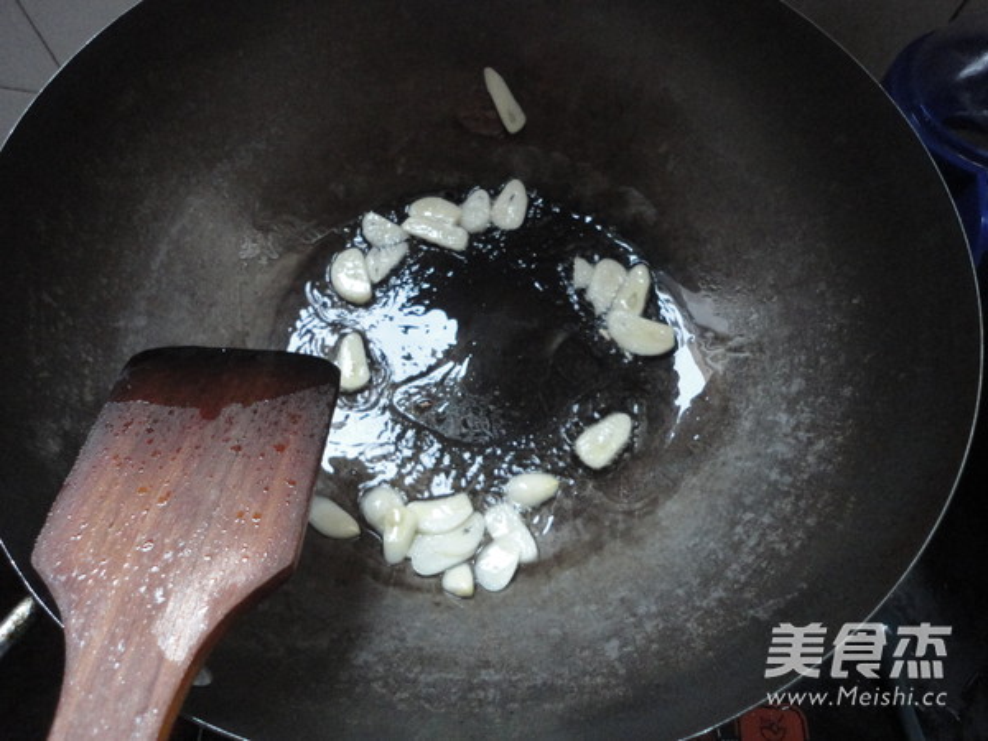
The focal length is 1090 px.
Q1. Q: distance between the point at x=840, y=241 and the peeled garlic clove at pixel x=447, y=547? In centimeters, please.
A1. 17.0

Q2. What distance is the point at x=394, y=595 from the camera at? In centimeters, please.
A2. 37.4

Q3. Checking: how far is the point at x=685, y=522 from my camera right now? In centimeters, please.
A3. 37.6

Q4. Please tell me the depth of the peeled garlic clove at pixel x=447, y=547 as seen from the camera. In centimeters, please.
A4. 37.8

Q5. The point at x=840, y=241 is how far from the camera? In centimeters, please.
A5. 36.7

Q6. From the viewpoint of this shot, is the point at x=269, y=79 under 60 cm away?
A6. Yes

